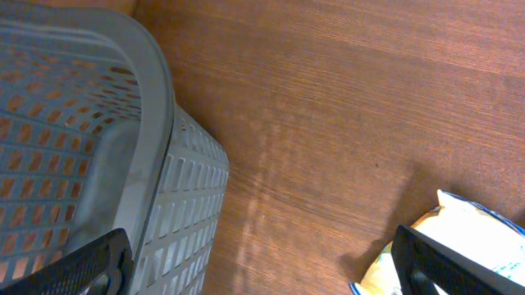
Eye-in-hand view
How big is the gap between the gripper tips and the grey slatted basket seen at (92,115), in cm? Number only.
39.3
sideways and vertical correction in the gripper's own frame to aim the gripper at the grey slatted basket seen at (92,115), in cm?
left: 25.1; down: 5.6
